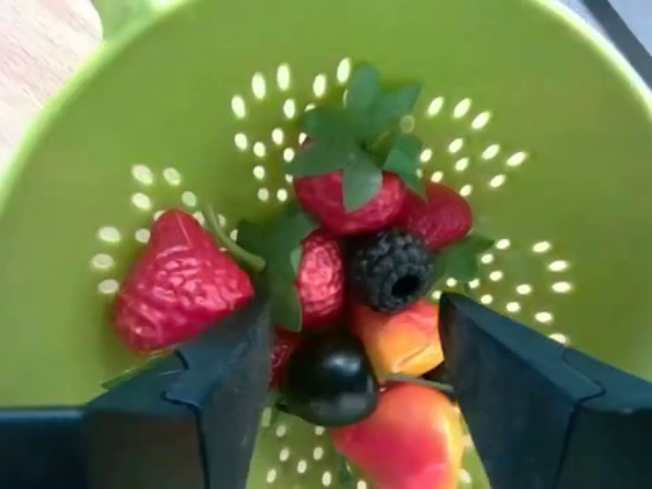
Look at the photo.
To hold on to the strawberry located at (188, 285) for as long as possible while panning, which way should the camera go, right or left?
Left.
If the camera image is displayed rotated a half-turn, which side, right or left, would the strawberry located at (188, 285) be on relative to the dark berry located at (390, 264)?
Right.
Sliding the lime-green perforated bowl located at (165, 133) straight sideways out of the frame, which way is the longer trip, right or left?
Right.
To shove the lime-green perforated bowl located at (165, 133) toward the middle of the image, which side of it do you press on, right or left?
Left.
